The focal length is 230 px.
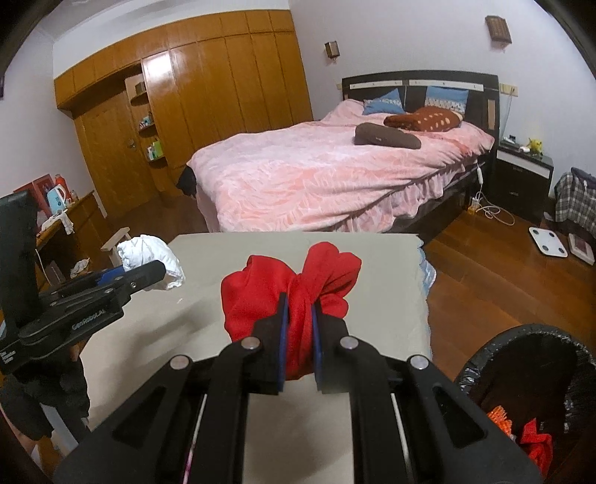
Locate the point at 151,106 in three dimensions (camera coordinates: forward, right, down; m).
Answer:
(2.028, -1.855, -1.738)

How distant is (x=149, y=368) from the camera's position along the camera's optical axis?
0.792ft

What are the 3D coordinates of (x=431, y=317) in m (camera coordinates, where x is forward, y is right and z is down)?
(0.749, 0.513, 0.286)

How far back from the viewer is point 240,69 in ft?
7.793

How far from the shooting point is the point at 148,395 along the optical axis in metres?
0.048

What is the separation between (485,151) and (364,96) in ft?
5.173

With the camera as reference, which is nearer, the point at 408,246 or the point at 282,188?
the point at 408,246

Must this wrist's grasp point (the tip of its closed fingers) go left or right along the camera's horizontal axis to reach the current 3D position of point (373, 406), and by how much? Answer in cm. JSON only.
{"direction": "right", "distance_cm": 2.0}

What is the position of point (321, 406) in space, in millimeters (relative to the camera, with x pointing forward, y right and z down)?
(189, 22, 165)

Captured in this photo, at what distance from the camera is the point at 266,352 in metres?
0.076

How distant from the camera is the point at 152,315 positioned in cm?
32.9

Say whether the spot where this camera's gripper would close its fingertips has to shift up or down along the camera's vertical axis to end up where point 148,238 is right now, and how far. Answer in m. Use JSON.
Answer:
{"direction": "up", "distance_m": 0.042}

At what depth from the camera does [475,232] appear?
1070 millimetres

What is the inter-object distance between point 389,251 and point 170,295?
0.403 metres

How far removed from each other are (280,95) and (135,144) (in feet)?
7.477

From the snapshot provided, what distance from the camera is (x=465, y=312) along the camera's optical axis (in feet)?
2.335

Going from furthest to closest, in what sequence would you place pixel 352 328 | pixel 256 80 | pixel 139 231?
1. pixel 256 80
2. pixel 139 231
3. pixel 352 328

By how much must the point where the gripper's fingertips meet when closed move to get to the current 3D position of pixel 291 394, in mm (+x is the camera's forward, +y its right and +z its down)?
(76, -9, 124)

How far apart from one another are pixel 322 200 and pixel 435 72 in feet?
6.411

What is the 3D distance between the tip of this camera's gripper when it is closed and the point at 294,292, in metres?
0.021

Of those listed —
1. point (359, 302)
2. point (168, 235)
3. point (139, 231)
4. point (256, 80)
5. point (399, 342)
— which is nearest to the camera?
point (399, 342)

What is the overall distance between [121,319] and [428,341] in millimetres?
517

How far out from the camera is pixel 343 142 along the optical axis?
107.5 cm

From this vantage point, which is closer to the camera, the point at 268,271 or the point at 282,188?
the point at 268,271

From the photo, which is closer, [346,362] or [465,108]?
[346,362]

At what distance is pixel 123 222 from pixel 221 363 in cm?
358.3

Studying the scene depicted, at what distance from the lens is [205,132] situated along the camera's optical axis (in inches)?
101.51
